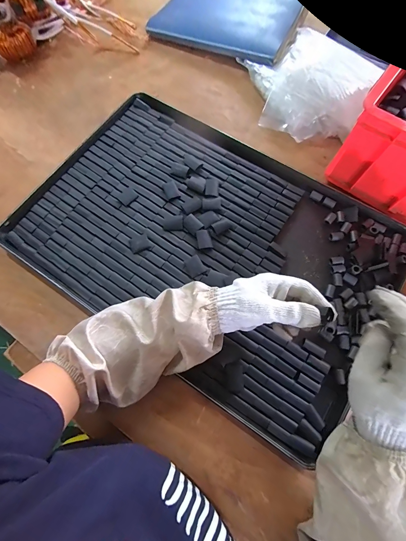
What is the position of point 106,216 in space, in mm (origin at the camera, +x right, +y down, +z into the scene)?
(-166, -93, 453)

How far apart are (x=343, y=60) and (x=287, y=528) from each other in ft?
2.468

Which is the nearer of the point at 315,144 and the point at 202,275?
the point at 202,275

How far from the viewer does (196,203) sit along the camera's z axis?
458 mm

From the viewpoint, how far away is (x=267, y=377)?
0.372m

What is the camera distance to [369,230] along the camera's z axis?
0.443 metres

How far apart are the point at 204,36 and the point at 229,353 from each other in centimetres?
66.9

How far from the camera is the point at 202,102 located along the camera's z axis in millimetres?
552

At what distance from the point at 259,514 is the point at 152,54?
86.5 cm

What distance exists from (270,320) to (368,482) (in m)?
0.164

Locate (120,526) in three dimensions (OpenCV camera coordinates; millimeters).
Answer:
(-62, 194, 201)

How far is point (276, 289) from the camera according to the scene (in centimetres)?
31.3

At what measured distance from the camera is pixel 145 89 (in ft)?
1.844

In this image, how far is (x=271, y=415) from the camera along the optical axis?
0.354 m

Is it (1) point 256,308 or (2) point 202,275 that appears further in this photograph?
(2) point 202,275

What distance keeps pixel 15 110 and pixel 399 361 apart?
772mm

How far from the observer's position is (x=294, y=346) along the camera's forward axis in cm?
38.3

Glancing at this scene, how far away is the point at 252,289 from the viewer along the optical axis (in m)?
0.310

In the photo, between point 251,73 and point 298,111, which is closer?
point 298,111

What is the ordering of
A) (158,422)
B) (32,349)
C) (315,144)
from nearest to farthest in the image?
1. (158,422)
2. (32,349)
3. (315,144)

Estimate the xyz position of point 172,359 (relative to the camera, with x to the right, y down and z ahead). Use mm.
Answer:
(-38, 112, 334)

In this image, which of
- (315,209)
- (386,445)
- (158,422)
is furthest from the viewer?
(315,209)

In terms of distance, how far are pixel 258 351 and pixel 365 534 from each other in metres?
0.198
